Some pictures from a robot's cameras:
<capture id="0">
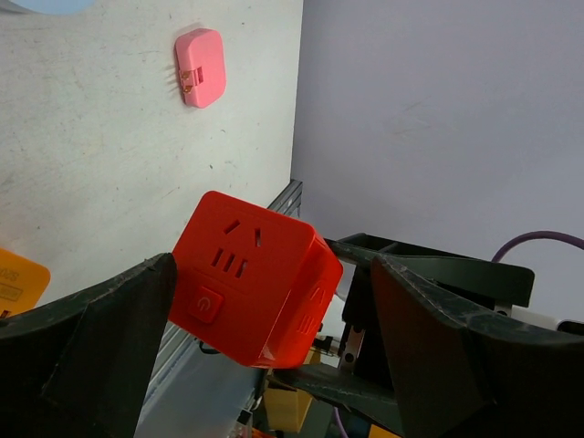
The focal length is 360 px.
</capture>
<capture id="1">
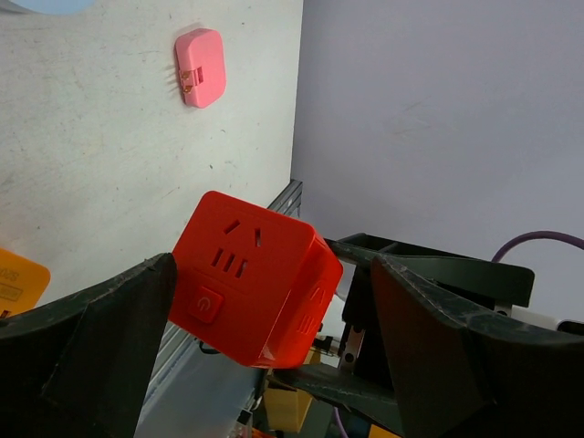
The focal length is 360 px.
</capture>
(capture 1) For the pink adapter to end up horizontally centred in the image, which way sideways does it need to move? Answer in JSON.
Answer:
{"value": "right"}
